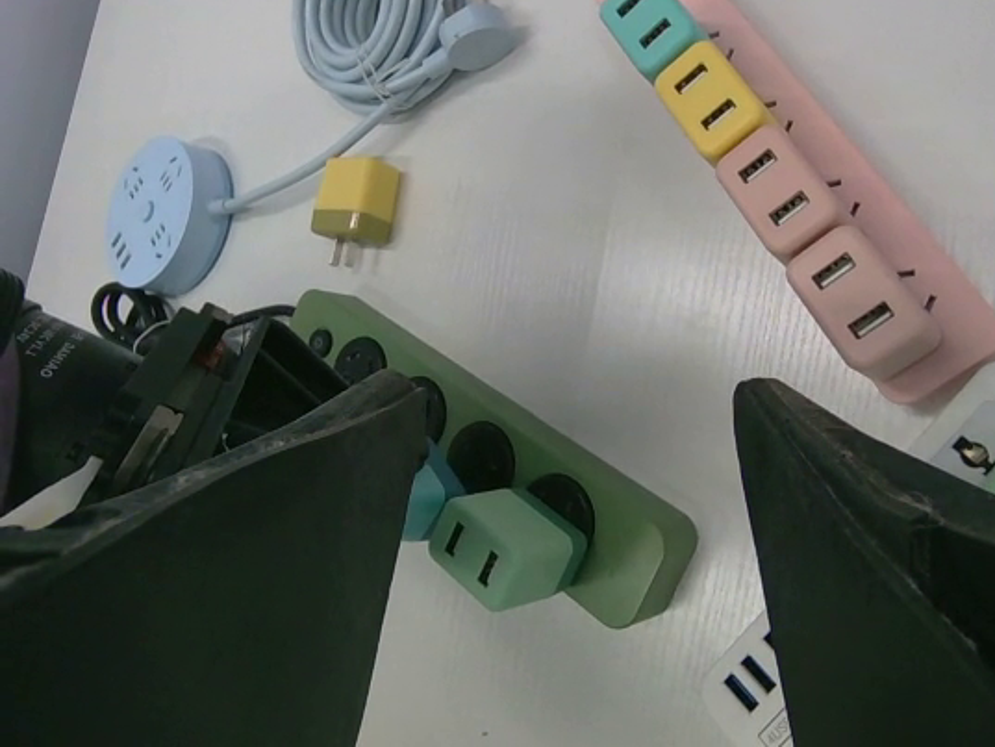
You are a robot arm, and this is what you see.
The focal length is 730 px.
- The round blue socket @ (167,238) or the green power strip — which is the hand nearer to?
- the green power strip
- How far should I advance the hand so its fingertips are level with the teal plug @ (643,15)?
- around 16.4 cm
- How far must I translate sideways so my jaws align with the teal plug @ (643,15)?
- right by 2.2 cm
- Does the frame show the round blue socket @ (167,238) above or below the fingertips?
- above
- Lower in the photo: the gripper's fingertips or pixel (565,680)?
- pixel (565,680)
